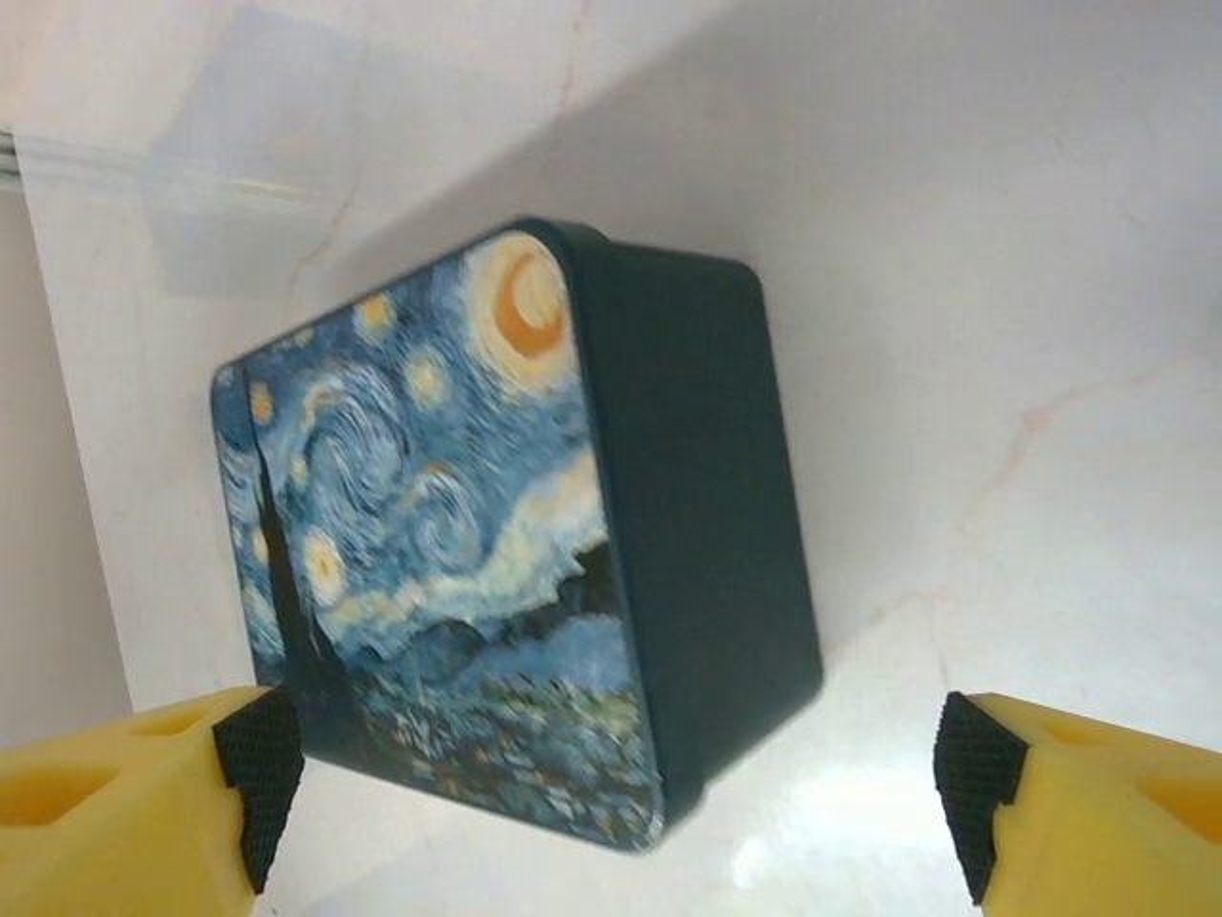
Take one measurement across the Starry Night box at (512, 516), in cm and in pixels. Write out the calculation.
Real size: about 12.6 cm
Endpoints: (469, 246), (563, 831)
Apparent size = sqrt((563 - 469)^2 + (831 - 246)^2) = 593 px
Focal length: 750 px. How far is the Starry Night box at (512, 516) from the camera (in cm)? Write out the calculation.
Depth = focal length * real size / apparent size = 750 * 12.6 / 593 = 15.9 cm
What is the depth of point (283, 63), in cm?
33.9
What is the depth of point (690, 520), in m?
0.157
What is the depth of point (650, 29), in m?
0.210
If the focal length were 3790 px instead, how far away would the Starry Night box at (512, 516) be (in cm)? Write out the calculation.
Depth = focal length * real size / apparent size = 3790 * 12.6 / 593 = 80.5 cm
